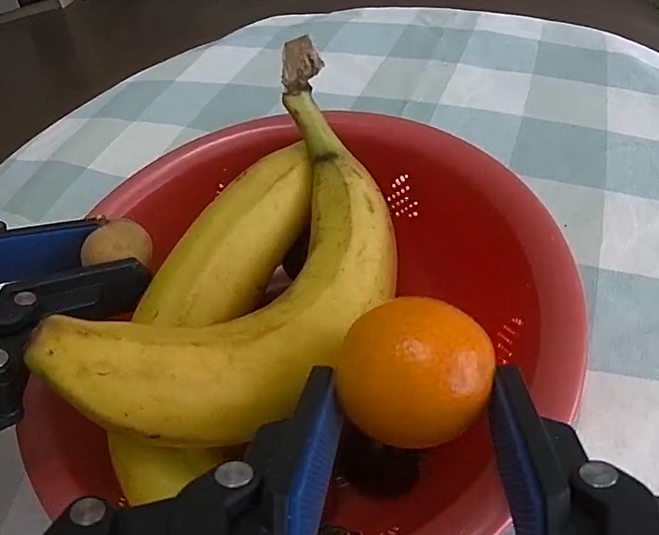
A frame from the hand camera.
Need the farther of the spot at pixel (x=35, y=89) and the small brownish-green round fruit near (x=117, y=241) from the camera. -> spot at pixel (x=35, y=89)
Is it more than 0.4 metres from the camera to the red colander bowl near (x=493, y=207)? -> nope
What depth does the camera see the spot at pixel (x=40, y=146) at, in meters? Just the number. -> 0.361
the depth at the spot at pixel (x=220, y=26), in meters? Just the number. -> 1.633
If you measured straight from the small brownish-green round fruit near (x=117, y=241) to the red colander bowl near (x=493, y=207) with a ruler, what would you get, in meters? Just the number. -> 0.133
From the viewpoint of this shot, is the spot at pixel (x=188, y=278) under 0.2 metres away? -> yep
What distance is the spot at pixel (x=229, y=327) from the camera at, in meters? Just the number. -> 0.128
